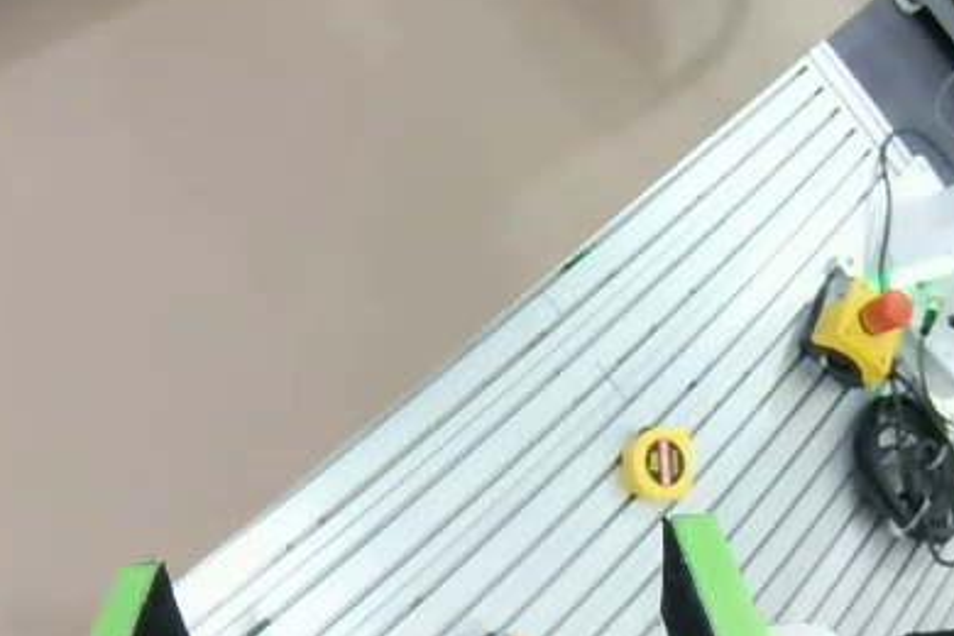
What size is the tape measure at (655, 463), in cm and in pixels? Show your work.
Actual span ≈ 5.8 cm
Edges: (655, 429), (655, 500)
Span in pixels = 500 - 429 = 71 px
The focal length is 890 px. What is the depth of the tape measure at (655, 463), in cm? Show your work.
Depth = focal length · actual span / span in pixels = 890 · 5.8 / 71 = 72.7 cm
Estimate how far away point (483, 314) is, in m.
0.556
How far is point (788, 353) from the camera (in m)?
0.802
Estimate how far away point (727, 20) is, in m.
0.707
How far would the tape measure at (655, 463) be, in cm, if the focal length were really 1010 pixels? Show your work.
Depth = focal length · actual span / span in pixels = 1010 · 5.8 / 71 = 82.5 cm
